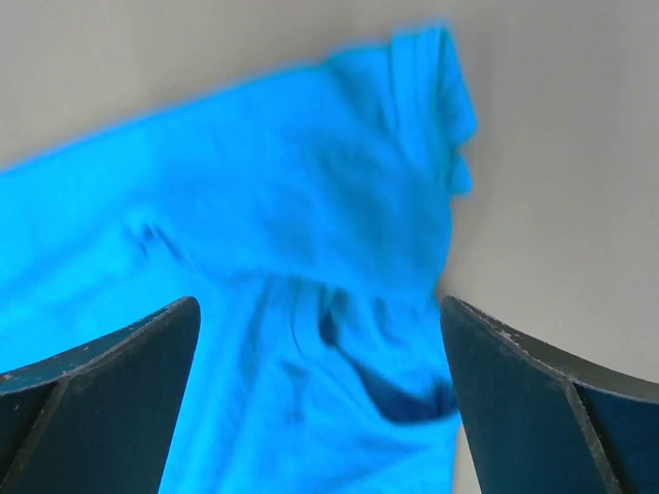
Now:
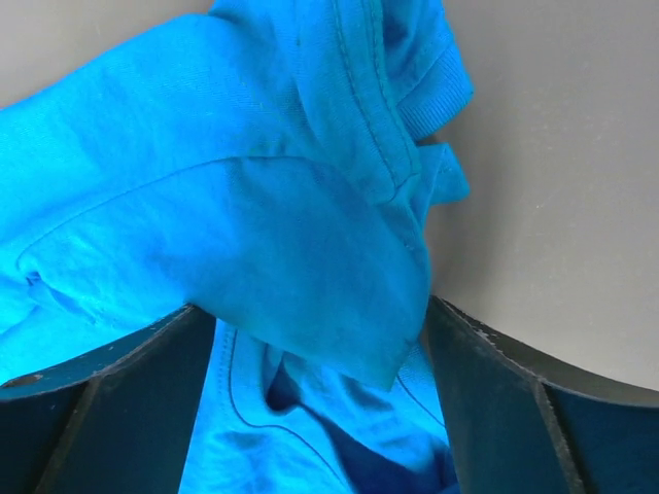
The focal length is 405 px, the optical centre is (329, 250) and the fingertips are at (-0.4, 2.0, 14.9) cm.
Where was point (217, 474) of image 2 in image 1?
[270, 395]
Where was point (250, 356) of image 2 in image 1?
[311, 299]
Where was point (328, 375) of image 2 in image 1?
[366, 316]
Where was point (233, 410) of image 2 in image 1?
[293, 339]
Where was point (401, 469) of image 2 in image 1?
[409, 397]
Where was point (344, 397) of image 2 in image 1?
[375, 335]
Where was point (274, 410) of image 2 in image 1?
[325, 341]
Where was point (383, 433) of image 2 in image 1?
[400, 366]
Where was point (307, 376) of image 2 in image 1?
[347, 319]
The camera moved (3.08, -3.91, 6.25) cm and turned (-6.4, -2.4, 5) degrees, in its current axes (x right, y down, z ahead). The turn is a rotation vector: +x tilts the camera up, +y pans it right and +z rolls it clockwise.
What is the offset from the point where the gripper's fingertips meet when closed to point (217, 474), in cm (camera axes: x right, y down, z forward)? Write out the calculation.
Same point in image 1: (270, 395)
Lens distortion: small
With the camera's turn undone = (270, 395) rotated by (6.4, 2.4, -5) degrees = (299, 349)
Shift in y = 349 - 474 = -125 px
Pixels from centre = 349 - 250 = 99 px
Depth = (focal length * move down - pixels from centre * move ahead) / shift = (405 * (-3.91) - 99 * 6.25) / (-125) = (-1583.55 - 618.75) / (-125) = -2202.3 / (-125) = 17.6 cm
Right of the camera ~ -4.9 cm
Down from the camera ~ 9.9 cm
From the fingertips = (right, down, depth) - fingertips = (-4.9, 9.9, 17.6) - (-0.4, 2.0, 14.9) = (-4.5, 7.9, 2.7) cm
Would the fingertips close on that exact spot? no
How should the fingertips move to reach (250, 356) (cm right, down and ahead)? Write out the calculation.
Same point in image 1: (311, 299)
Lens distortion: small
With the camera's turn undone = (311, 299) rotated by (6.4, 2.4, -5) degrees = (330, 254)
Shift in y = 254 - 356 = -102 px
Pixels from centre = 254 - 250 = 4 px
Depth = (focal length * move down - pixels from centre * move ahead) / shift = (405 * (-3.91) - 4 * 6.25) / (-102) = (-1583.55 - 25) / (-102) = -1608.55 / (-102) = 15.8 cm
Right of the camera = (x - centre x) * depth / focal length = (250 - 329) * 15.8 / 405 = -3.1 cm
Down from the camera = (y - centre y) * depth / focal length = (356 - 250) * 15.8 / 405 = 4.1 cm
From the fingertips = (right, down, depth) - fingertips = (-3.1, 4.1, 15.8) - (-0.4, 2.0, 14.9) = (-2.7, 2.1, 0.9) cm
Would the fingertips close on that exact spot? no
